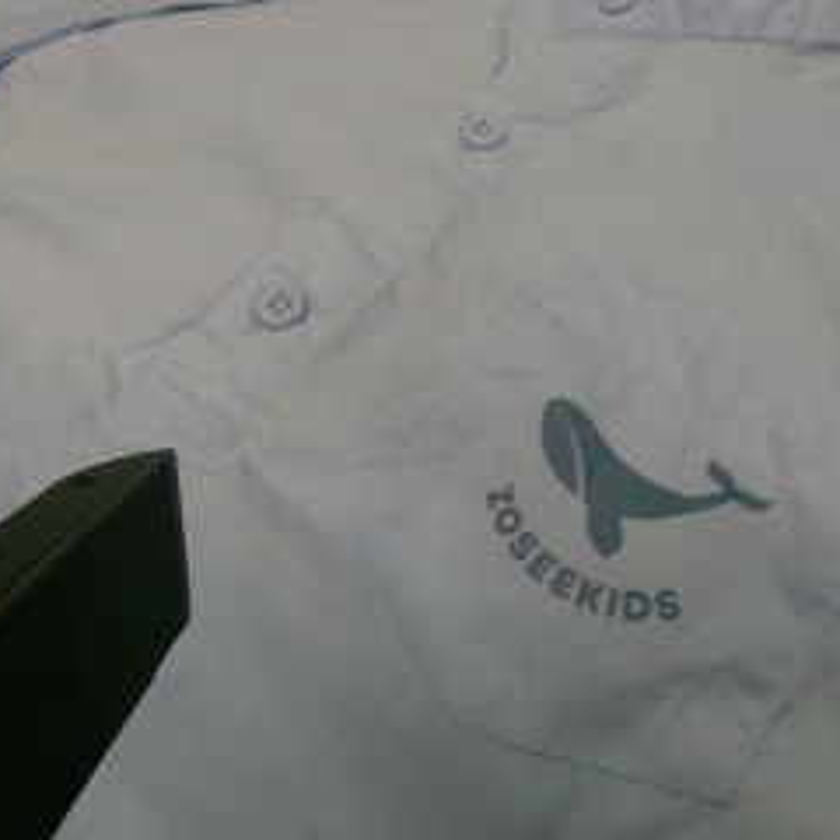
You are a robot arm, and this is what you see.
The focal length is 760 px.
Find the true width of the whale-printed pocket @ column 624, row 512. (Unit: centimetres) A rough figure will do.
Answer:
about 9 centimetres
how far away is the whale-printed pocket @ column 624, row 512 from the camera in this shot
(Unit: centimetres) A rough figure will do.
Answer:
about 15 centimetres
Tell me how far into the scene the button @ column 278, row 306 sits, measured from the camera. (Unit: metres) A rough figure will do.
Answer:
about 0.18 metres
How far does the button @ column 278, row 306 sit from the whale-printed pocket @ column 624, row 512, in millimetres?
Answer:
about 93 millimetres
